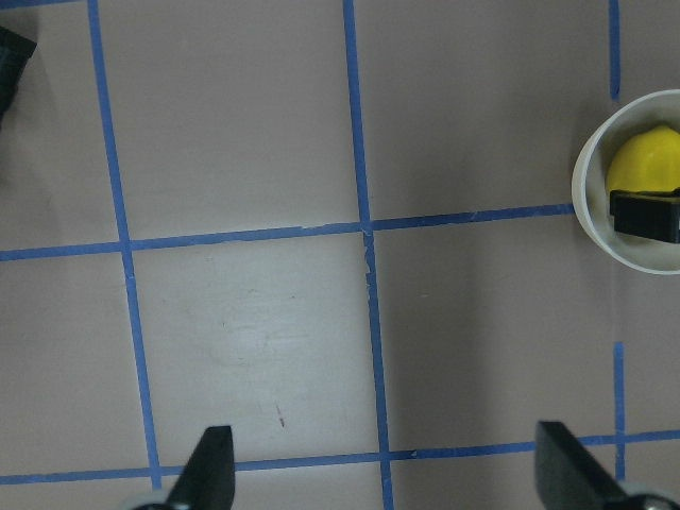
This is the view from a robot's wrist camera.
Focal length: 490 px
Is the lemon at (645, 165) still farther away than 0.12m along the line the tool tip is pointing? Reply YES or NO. YES
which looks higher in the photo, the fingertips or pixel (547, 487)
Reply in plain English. The fingertips are higher in the photo.
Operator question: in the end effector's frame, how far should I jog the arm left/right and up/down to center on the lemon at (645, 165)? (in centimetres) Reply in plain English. To center the lemon at (645, 165) on the tool axis, the gripper moves 24.1cm right and 10.5cm up.
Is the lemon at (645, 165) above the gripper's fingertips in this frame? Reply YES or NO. YES.
